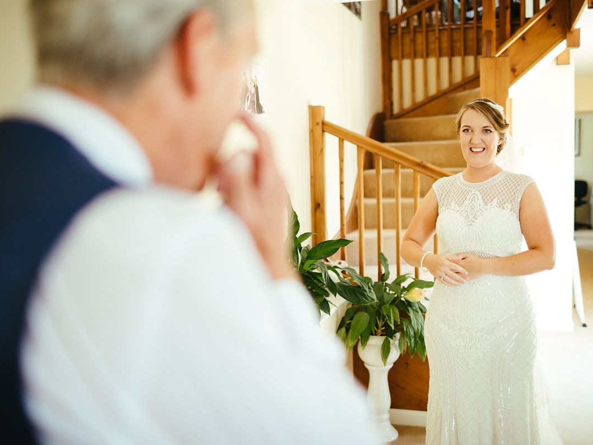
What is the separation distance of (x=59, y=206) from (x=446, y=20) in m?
6.63

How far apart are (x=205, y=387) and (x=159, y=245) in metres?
0.10

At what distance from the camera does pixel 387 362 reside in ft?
10.1

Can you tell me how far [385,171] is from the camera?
16.8 feet

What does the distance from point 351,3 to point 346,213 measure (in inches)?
72.9

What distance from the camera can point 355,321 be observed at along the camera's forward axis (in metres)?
2.99

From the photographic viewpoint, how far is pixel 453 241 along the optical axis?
7.74 feet

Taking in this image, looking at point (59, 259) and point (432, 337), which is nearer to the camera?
point (59, 259)

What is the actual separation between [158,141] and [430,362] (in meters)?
2.24

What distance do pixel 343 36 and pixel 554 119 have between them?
7.30 ft

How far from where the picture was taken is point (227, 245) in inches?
14.4

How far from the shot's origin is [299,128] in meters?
3.40

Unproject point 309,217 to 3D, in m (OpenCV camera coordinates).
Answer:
(0.09, -0.03, 3.60)

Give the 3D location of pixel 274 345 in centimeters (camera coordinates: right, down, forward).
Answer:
(-1, 8, 37)

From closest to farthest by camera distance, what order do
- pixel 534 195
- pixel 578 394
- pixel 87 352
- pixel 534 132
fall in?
pixel 87 352
pixel 534 195
pixel 578 394
pixel 534 132

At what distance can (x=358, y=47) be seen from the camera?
5.13 meters

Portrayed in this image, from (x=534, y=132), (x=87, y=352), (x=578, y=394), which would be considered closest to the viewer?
(x=87, y=352)

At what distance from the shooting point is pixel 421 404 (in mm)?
3374

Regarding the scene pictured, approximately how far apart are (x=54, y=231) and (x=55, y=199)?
0.07 feet

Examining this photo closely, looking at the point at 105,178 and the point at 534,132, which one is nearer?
the point at 105,178

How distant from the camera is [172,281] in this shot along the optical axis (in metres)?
0.34

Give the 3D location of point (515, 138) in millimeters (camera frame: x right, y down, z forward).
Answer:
(2108, -811, 5427)

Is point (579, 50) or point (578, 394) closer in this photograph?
point (578, 394)
